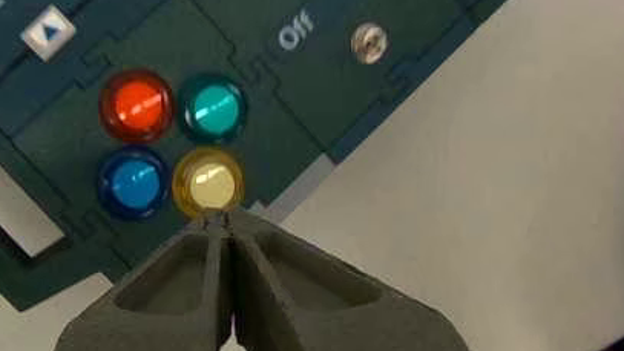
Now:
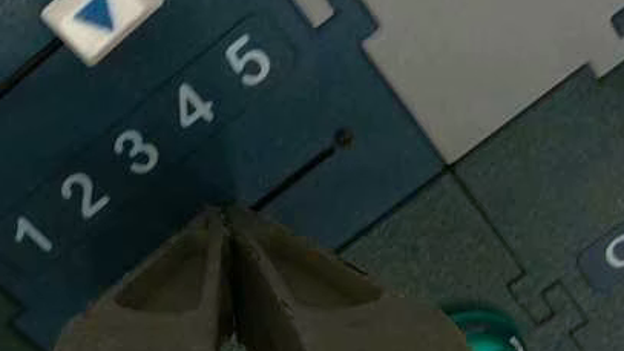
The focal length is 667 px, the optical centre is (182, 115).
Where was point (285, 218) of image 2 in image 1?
[97, 13]
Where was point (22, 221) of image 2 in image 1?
out of view
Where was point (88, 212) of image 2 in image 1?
out of view
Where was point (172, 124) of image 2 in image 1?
out of view
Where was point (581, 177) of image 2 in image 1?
out of view
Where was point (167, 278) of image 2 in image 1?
on the gripper
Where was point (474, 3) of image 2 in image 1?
out of view
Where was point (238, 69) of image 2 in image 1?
out of view
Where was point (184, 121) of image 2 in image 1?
out of view
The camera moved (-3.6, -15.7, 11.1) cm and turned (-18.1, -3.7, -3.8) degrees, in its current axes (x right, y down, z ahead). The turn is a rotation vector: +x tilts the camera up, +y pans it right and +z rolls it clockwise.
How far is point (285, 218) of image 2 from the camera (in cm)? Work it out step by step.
Same point in image 1: (97, 13)
Lens distortion: small
Without the rotation = (97, 13) rotated by (18.1, 3.7, 3.8) degrees = (149, -225)
Parallax in y = -225 − 218 = -443 px
Pixels from centre = -225 − 115 = -340 px
Depth = (focal length × move down − pixels from centre × move ahead) / parallax = (667 × (-15.7) − (-340) × 11.1) / (-443) = (-10471.9 − (-3774)) / (-443) = -6697.9 / (-443) = 15.1 cm
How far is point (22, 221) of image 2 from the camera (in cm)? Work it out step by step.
Same point in image 1: out of view, so can't triangulate
Depth by eye ≈ 14.4 cm
